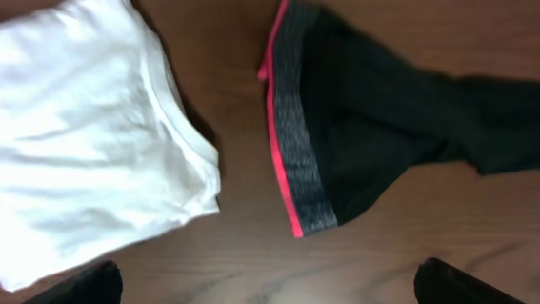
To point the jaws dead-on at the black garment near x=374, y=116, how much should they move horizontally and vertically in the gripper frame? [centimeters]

11.5 cm right; 2.8 cm down

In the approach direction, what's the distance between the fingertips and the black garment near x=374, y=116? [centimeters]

25.5 cm

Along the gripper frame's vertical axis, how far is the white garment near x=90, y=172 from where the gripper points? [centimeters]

4.6 cm down

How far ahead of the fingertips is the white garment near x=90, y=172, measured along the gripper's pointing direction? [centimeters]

15.8 cm

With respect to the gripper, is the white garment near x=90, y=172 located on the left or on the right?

left

